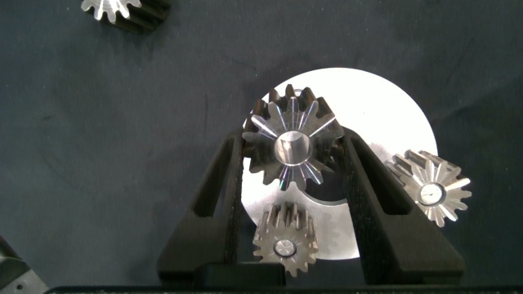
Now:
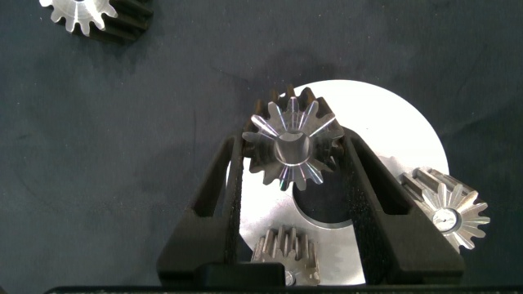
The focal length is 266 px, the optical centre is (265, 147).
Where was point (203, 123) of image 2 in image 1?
[213, 107]
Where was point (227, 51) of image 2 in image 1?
[238, 41]
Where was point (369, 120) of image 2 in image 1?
[366, 105]
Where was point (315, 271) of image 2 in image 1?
[314, 241]
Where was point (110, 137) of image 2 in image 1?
[128, 119]
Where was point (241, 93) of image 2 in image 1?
[249, 79]
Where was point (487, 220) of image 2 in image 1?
[469, 193]
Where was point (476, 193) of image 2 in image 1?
[459, 169]
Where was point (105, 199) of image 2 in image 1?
[120, 177]
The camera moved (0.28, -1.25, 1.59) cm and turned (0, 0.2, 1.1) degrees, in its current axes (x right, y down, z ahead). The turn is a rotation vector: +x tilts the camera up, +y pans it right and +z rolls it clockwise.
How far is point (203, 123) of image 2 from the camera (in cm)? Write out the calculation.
Same point in image 1: (213, 107)
Lens distortion: small
Corrected for the turn = (213, 107) rotated by (0, -0.2, -1.1) degrees = (211, 108)
Disparity in y = 108 − 123 = -15 px
Pixels from centre = 108 − 147 = -39 px
Depth = (focal length × move down − pixels from centre × move ahead) / disparity = (266 × (-1.25) − (-39) × 1.59) / (-15) = (-332.5 − (-62.01)) / (-15) = -270.49 / (-15) = 18.0 cm
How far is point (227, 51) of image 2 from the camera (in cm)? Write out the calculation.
Same point in image 1: (238, 41)
Lens distortion: small
Corrected for the turn = (238, 41) rotated by (0, -0.2, -1.1) degrees = (235, 42)
Disparity in y = 42 − 51 = -9 px, too small to triangulate
Depth ≈ 16.6 cm
